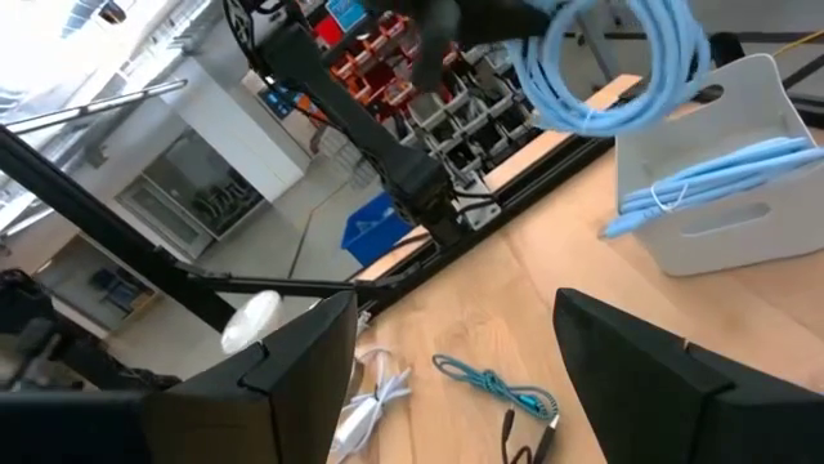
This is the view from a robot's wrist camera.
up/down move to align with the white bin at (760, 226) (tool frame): 4 centimeters down
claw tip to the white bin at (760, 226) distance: 30 centimeters
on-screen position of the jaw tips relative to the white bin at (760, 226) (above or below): below
